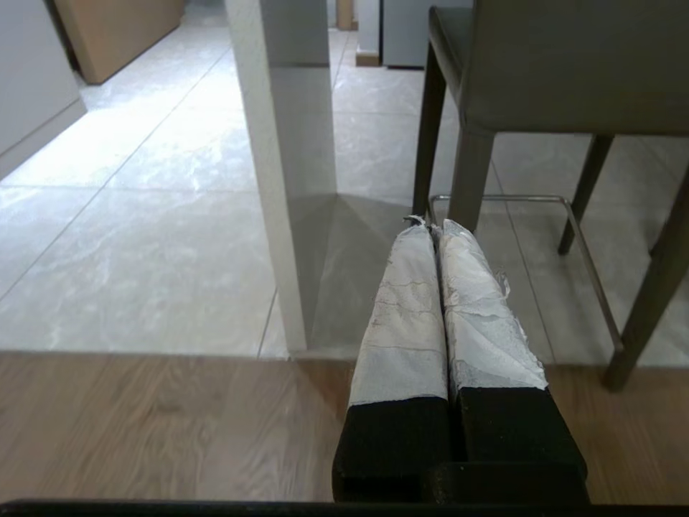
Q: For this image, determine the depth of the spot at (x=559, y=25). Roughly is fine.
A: 45 cm
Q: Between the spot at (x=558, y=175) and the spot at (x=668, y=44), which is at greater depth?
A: the spot at (x=558, y=175)
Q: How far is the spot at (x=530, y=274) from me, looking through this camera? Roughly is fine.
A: 110 cm
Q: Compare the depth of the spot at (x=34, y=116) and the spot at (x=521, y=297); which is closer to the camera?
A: the spot at (x=521, y=297)
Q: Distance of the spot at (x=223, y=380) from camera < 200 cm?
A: yes
